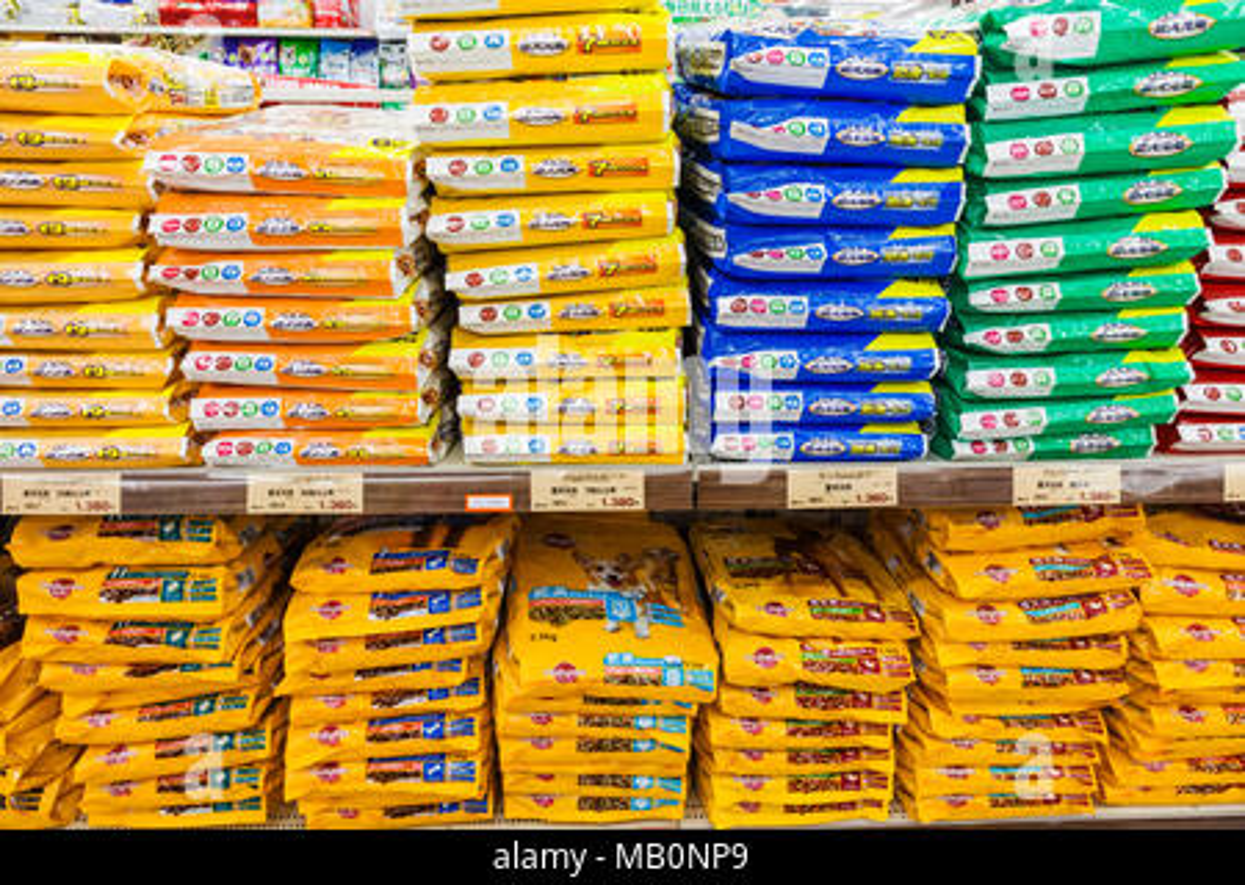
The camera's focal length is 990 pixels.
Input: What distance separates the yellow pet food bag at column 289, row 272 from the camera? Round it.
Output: Around 42 inches
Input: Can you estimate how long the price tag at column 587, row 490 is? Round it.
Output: Around 5 inches
